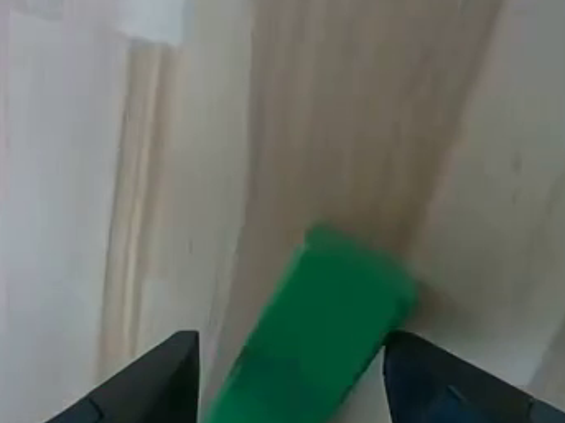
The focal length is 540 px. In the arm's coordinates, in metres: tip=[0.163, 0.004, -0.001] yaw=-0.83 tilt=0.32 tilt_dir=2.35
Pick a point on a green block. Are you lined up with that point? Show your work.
Green block: at (300, 376)
Spot straight below the gripper: (300, 356)
Offset right in the image ≈ 0.001 m
Offset up in the image ≈ -0.005 m
Image right, in the arm's axes = (cos(yaw), sin(yaw)) = (cos(-0.83), sin(-0.83)) = (0.675, -0.738)
Image up, in the arm's axes = (-sin(yaw), cos(yaw)) = (0.738, 0.675)
Move = offset right × image right + offset up × image up = 0.001 × (0.675, -0.738) + (-0.005) × (0.738, 0.675) = (-0.003, -0.004) m
Target = tip + move = (0.163, 0.004) + (-0.003, -0.004) = (0.160, 0.000) m
Distance to move = √((-0.003)² + (-0.004)²) = 0.005 m
Lined up (within 0.02 m)? 0.005 < 0.02, so yes
